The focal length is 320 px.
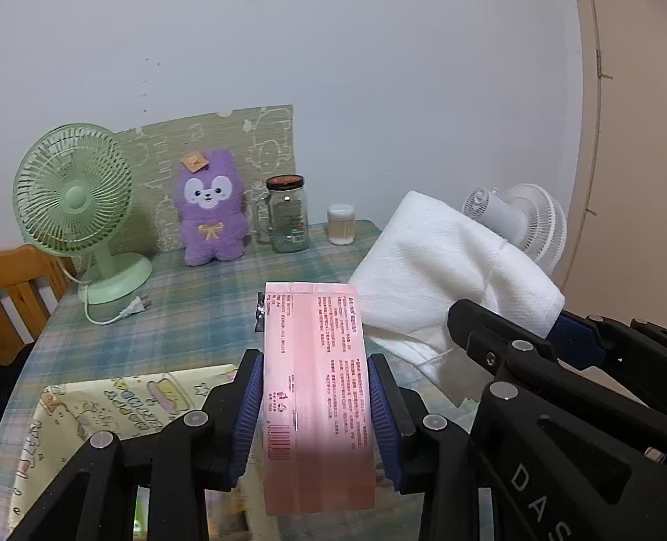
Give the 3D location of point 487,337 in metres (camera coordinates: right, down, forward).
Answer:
(0.050, 0.021, 0.095)

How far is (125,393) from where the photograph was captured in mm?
212

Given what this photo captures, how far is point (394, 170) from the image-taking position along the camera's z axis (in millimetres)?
739

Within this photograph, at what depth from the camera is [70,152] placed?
327 mm

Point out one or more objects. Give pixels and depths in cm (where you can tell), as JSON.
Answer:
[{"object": "flat pink packet", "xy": [317, 381], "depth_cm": 10.8}, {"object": "glass jar", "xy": [287, 213]}, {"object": "plaid table", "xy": [203, 297], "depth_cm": 48.7}, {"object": "purple plush toy", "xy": [210, 208], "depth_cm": 54.8}, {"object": "green desk fan", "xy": [73, 203], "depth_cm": 34.5}, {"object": "patterned fabric box", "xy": [115, 412], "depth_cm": 21.5}]

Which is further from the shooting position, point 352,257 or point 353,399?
point 352,257

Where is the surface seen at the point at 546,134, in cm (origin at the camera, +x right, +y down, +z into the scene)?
(72.9, -45.9, 84.2)

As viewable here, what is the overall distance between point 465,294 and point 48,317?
35.67 inches

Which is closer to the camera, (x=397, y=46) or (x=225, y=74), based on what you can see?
(x=225, y=74)

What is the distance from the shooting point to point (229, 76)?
52.4 centimetres

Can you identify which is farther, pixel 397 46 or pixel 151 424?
pixel 397 46

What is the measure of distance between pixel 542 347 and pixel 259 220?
66.1 cm

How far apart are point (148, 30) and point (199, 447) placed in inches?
27.46

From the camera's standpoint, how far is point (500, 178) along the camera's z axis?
85.6 centimetres

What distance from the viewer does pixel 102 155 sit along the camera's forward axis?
369 millimetres

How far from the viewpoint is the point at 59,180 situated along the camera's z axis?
32.9 centimetres

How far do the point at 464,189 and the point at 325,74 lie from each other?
19.27 inches

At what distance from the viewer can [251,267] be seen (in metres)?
0.569
